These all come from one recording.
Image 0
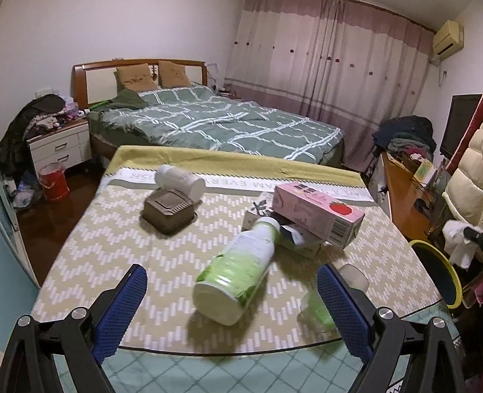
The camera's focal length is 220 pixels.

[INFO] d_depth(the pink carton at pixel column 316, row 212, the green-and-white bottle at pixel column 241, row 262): 6.6 centimeters
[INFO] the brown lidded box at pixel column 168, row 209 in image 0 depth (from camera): 29.6 centimeters
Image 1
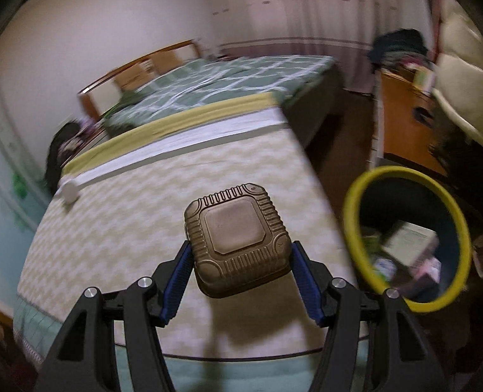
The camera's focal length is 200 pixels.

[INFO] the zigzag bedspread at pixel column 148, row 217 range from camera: 22.4 centimeters
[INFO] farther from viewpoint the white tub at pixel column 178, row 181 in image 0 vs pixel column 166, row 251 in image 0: the white tub at pixel column 178, row 181 in image 0
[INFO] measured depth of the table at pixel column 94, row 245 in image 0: 24.6 centimeters
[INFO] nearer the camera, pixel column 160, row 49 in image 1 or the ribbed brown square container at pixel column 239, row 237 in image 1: the ribbed brown square container at pixel column 239, row 237 in image 1
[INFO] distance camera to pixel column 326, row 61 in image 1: 137.3 centimeters
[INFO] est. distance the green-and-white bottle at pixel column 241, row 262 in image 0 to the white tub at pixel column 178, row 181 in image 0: 19.4 centimeters
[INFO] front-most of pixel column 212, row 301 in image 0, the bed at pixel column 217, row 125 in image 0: pixel column 212, row 301 in image 0
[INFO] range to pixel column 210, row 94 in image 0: 258.1 centimeters
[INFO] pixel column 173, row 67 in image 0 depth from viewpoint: 234.5 centimeters
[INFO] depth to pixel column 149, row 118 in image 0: 139.8 centimeters
